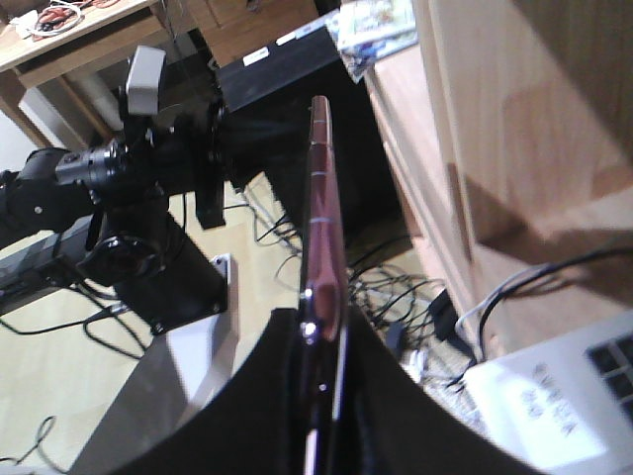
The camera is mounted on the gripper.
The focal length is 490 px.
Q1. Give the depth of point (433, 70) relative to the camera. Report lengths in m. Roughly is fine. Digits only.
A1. 0.37

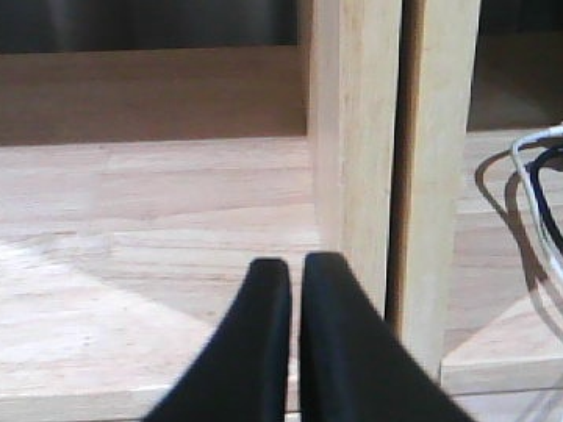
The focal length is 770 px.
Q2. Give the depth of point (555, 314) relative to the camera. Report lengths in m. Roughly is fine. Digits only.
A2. 0.33

